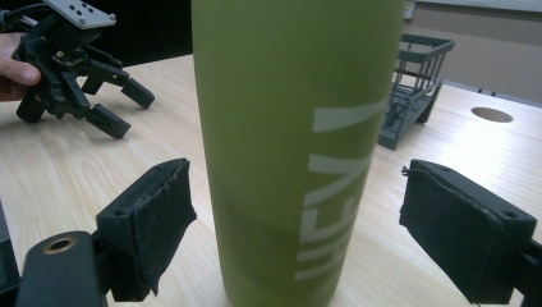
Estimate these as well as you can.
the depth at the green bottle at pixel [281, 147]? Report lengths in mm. 85
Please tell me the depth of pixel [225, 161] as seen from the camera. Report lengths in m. 0.098
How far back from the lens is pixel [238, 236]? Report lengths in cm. 11.4
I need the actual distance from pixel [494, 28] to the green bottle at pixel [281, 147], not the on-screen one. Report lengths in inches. 64.7
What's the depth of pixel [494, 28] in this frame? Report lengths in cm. 125.2
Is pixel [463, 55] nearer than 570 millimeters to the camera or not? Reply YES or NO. NO.
